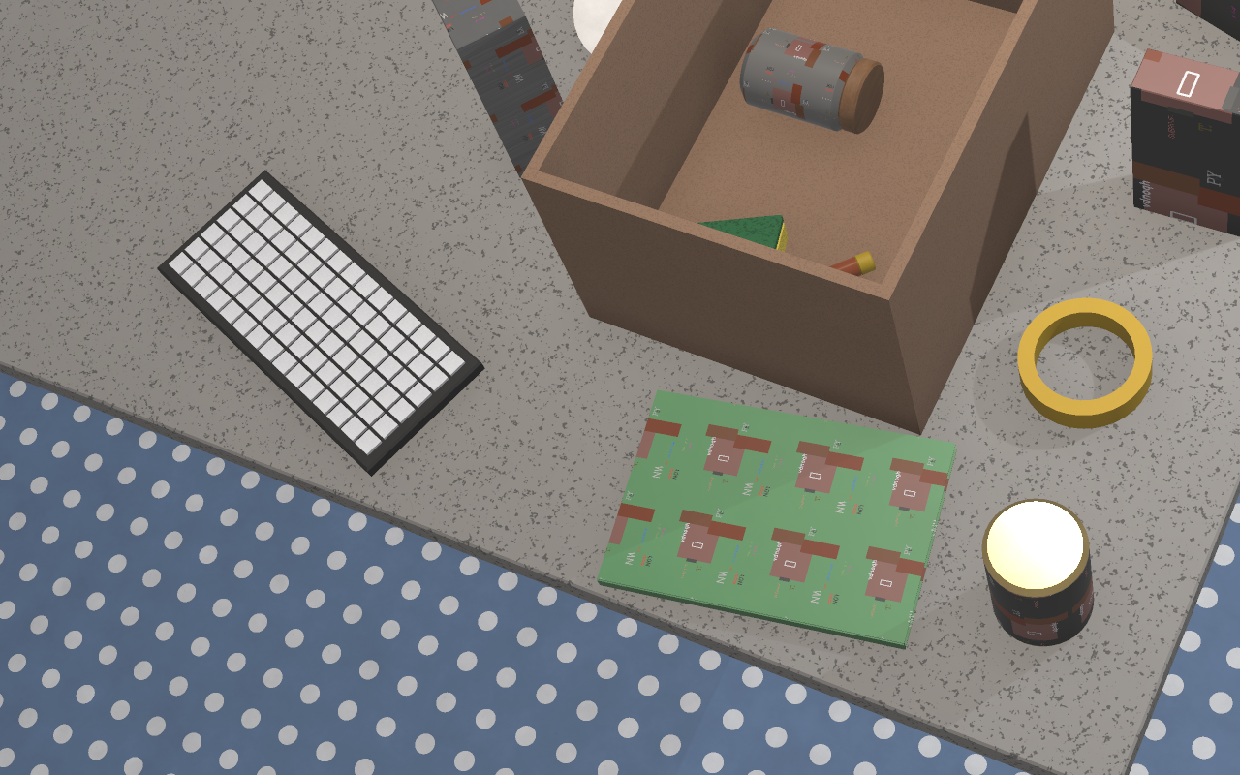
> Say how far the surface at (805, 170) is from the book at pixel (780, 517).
1.0 ft
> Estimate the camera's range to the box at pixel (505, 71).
5.8 ft
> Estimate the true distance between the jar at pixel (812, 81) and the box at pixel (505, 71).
0.8 ft
